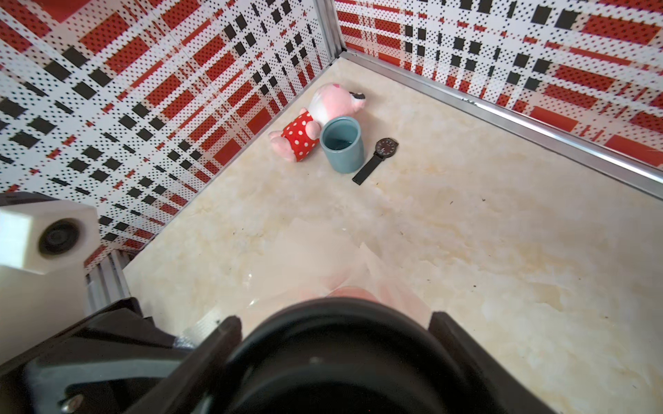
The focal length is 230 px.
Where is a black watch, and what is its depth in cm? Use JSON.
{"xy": [385, 147], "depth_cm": 45.6}
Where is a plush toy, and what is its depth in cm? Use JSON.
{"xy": [335, 102], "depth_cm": 43.5}
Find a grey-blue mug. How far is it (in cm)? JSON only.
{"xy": [346, 132], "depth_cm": 44.4}
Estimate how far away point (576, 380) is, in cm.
26.9
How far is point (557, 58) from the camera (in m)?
0.350
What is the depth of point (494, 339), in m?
0.303
